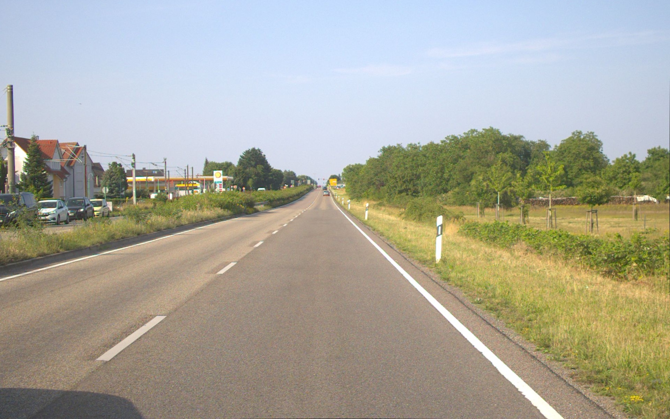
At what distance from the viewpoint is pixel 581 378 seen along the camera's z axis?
35.3 feet

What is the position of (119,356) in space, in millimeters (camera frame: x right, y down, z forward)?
(-2117, 1485, 11842)

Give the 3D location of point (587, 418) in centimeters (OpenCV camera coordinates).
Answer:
(183, 152, 860)

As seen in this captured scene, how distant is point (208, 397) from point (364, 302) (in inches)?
345

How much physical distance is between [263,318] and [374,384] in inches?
224

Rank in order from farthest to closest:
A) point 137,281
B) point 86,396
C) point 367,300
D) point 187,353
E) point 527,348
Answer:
1. point 137,281
2. point 367,300
3. point 527,348
4. point 187,353
5. point 86,396

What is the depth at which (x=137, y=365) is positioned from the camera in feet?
36.5

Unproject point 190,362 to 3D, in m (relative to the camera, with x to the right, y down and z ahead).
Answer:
(-1.34, 1.47, 11.29)

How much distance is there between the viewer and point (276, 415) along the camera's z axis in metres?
8.68

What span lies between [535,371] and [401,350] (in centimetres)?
176

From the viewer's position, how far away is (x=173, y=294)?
19.4 m

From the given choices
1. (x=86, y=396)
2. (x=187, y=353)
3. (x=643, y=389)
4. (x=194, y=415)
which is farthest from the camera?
(x=187, y=353)

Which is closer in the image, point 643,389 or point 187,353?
point 643,389

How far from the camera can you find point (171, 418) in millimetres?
8528

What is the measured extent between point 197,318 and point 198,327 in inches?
44.3

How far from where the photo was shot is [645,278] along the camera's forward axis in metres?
24.5

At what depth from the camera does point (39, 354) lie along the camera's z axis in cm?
1190

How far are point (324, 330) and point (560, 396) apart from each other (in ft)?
16.3

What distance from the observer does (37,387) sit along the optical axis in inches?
384

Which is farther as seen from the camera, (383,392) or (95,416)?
(383,392)

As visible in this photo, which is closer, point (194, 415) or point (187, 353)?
point (194, 415)

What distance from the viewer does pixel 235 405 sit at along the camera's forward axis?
8.92m

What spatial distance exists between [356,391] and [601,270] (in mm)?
17658
